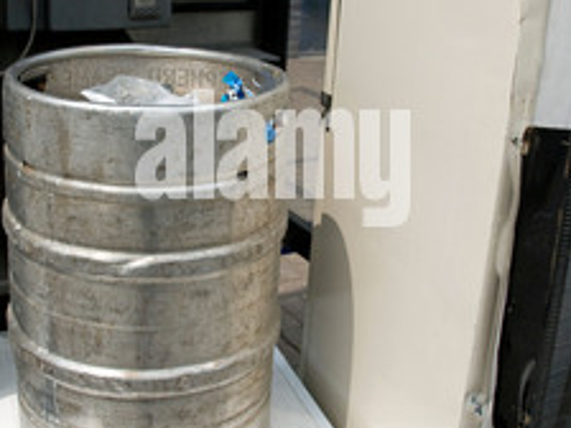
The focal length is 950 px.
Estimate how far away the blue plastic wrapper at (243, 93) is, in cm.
171.4
